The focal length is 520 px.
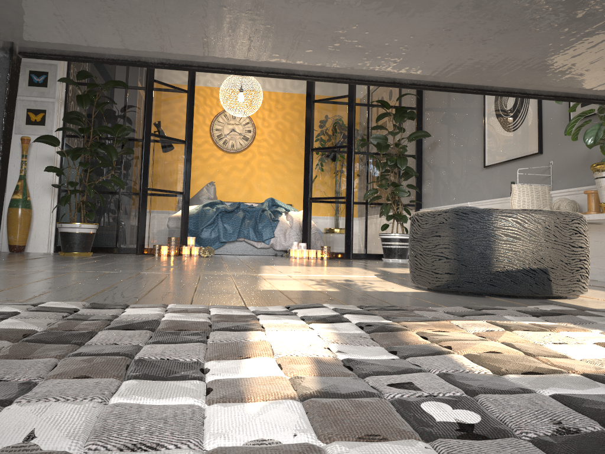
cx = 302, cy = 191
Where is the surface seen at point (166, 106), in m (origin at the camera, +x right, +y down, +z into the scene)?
(-1.41, -0.88, 5.44)

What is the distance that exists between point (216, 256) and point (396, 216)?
1905 millimetres

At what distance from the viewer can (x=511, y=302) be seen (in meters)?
1.84

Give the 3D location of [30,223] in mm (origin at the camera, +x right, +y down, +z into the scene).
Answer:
(-2615, 306, 5024)

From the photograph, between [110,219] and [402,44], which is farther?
[110,219]

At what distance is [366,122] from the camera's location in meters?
6.08

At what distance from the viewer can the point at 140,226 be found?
511cm

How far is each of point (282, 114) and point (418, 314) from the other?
750 cm

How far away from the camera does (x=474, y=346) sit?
0.88m

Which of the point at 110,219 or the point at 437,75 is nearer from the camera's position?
the point at 437,75

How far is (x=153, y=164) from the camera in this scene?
5276mm

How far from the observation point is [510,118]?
4302mm

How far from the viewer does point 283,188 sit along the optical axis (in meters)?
8.53

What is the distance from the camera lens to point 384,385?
0.64m

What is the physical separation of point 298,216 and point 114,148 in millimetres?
2291

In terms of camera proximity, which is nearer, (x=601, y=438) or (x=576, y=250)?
(x=601, y=438)

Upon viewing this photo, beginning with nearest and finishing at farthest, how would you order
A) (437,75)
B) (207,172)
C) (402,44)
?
(402,44), (437,75), (207,172)

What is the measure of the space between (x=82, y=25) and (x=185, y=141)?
5080mm

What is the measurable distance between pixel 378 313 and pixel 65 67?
525 cm

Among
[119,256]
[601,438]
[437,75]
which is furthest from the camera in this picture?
[119,256]

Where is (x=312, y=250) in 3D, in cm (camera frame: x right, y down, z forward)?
(11, 62, 551)

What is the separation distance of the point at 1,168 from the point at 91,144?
4.78 meters

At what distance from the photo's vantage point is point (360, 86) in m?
6.10
